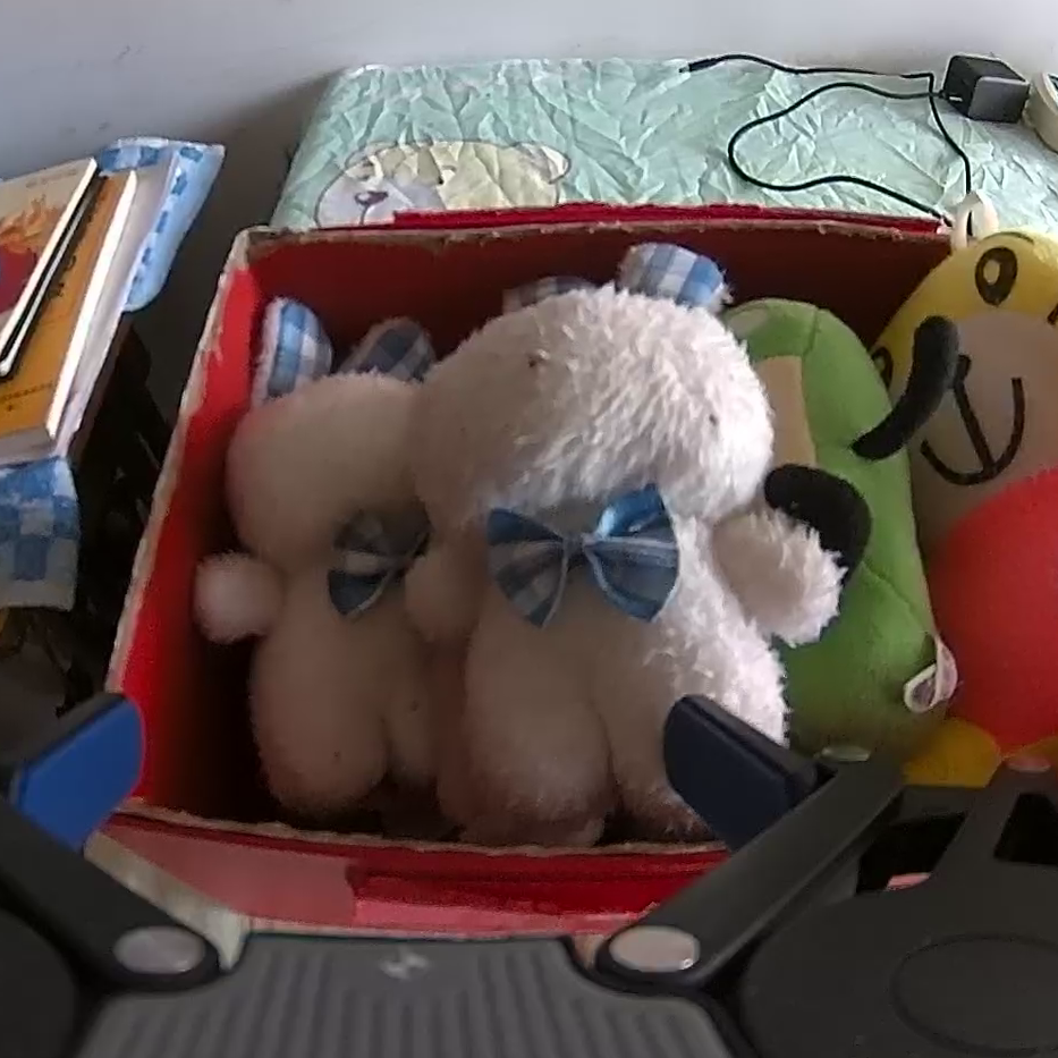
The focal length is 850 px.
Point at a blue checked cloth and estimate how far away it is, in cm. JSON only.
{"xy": [633, 556], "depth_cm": 16.1}
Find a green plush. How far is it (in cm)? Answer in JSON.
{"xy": [872, 684], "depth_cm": 16.7}
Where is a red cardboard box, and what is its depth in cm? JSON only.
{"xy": [544, 888], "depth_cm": 14.9}
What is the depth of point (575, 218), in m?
0.249
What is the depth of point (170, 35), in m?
0.578
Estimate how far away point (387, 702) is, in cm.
20.9
